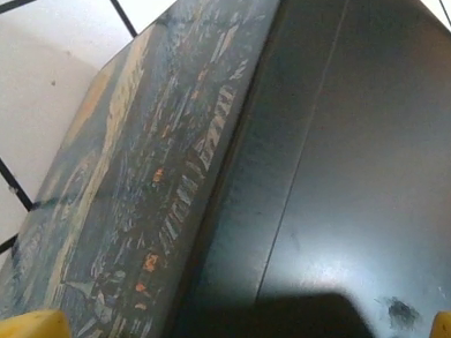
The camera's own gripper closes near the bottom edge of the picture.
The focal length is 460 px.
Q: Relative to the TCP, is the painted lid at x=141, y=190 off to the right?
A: no
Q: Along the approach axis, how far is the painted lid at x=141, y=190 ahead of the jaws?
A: 1.1 in
